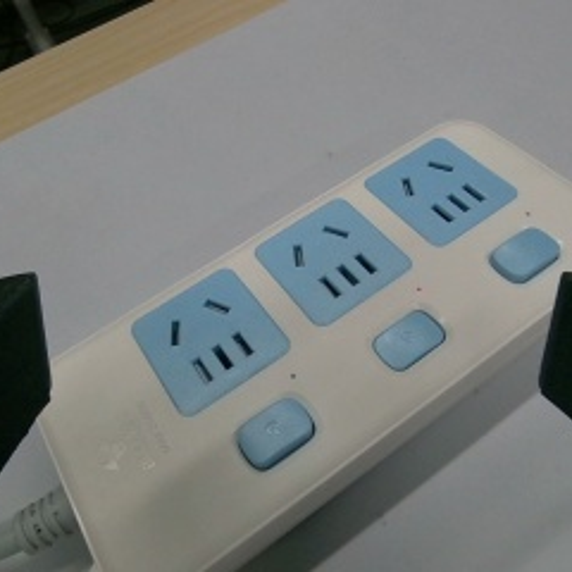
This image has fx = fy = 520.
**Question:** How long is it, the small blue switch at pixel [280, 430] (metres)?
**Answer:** My estimate is 0.018 meters.

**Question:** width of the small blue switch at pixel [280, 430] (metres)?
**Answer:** Looks like 0.011 meters.

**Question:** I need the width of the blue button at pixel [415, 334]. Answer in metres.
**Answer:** The blue button at pixel [415, 334]: about 0.011 meters.

